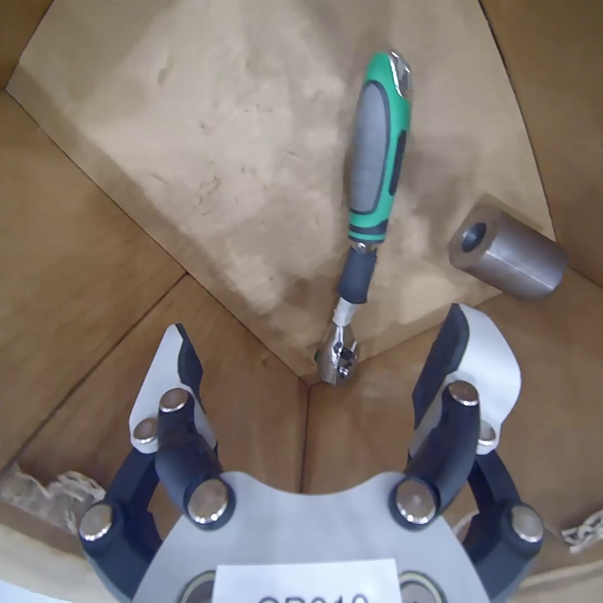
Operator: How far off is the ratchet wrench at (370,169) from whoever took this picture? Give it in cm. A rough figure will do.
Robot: 14 cm or so.
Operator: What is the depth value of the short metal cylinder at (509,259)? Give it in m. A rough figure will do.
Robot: 0.15 m, roughly.
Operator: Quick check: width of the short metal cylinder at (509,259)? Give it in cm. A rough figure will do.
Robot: Somewhere near 4 cm.
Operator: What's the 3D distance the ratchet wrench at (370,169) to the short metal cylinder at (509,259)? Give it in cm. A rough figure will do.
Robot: Just about 9 cm.
